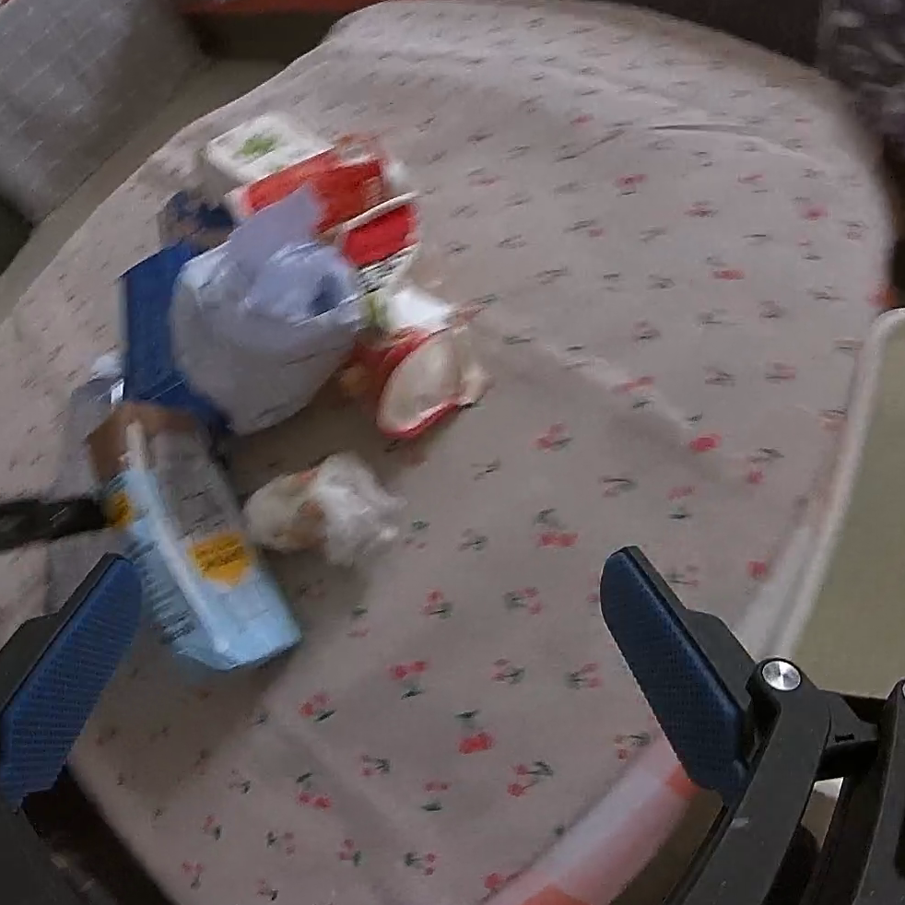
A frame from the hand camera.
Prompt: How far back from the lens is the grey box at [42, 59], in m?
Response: 1.009 m

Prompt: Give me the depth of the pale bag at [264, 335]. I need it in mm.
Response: 210 mm

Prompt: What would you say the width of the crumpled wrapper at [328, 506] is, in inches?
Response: 1.7 in

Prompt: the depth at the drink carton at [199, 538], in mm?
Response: 216 mm

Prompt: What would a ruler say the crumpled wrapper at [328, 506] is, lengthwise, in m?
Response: 0.062 m

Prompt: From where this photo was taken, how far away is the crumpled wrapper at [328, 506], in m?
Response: 0.223 m

